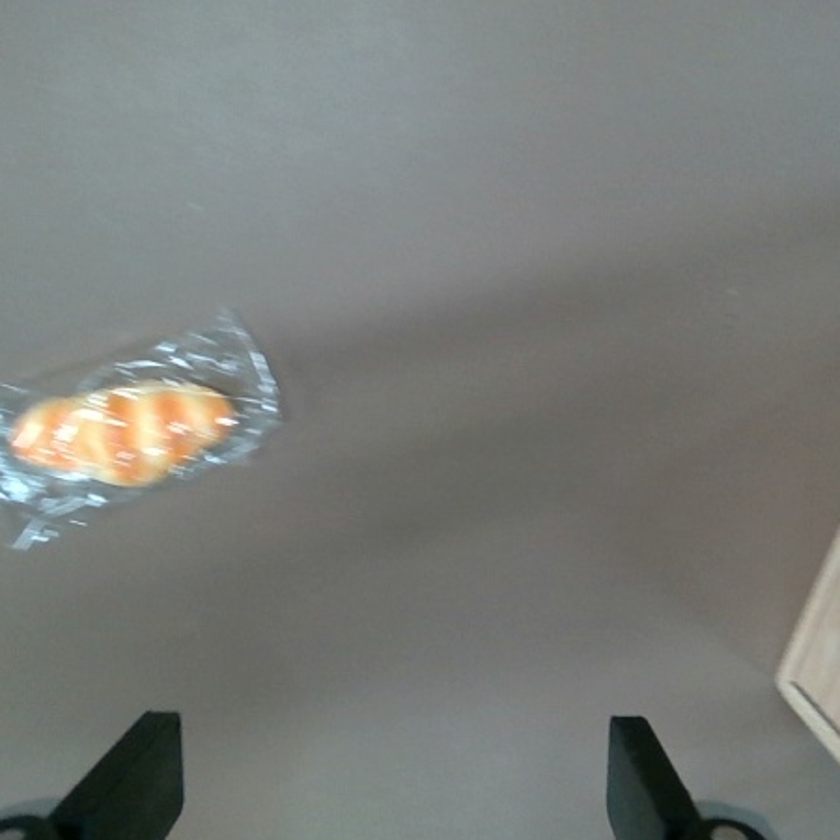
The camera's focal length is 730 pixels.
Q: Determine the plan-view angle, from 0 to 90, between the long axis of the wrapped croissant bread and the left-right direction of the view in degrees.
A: 9°
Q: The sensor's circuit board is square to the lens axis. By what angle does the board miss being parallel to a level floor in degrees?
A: 19°
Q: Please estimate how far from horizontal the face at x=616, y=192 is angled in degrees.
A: 0°
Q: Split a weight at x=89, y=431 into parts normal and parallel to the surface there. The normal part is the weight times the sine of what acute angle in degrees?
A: 75°
